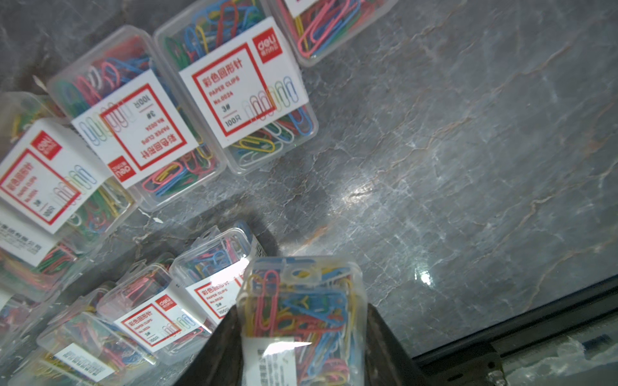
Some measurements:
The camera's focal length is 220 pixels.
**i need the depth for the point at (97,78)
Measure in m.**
0.097 meters.

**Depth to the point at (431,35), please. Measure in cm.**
11.9 centimeters.

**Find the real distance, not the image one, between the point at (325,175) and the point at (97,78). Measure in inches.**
4.8 inches.

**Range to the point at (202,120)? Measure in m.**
0.104 meters.

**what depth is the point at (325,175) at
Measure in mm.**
144 millimeters.

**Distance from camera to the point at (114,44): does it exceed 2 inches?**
Yes.

